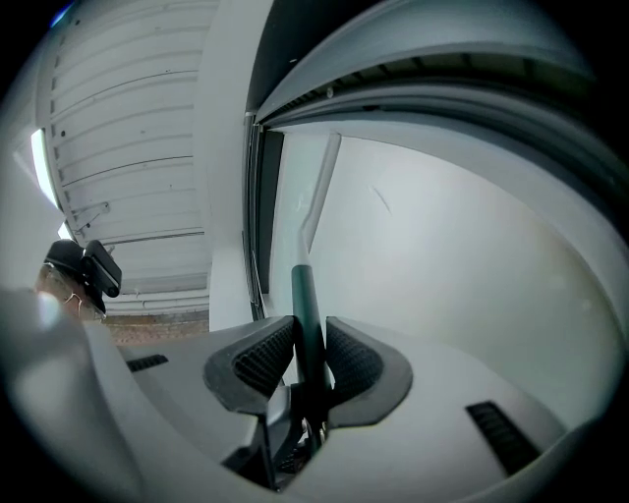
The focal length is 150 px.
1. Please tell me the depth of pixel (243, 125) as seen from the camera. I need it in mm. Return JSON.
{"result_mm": 745}
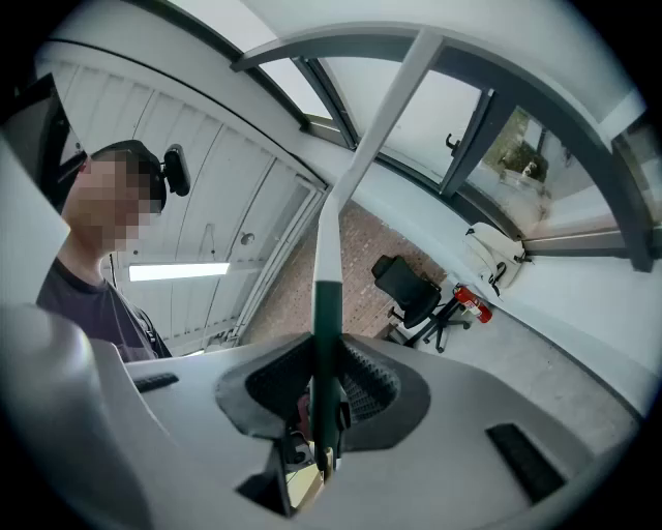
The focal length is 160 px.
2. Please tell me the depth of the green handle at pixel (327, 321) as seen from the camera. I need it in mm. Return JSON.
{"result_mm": 99}
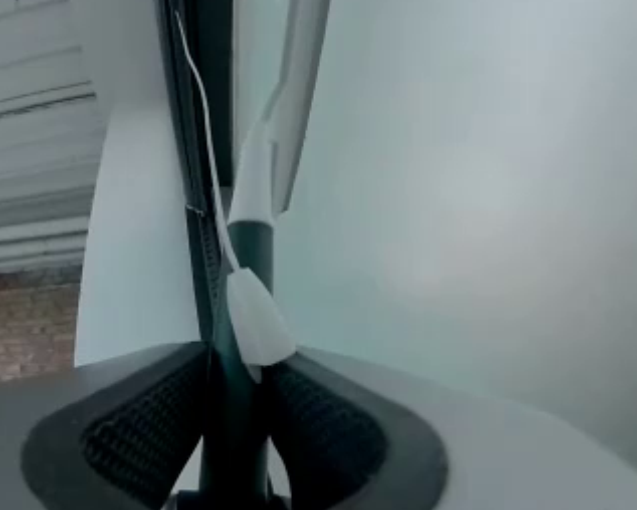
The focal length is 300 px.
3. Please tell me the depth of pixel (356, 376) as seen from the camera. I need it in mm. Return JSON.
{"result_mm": 87}
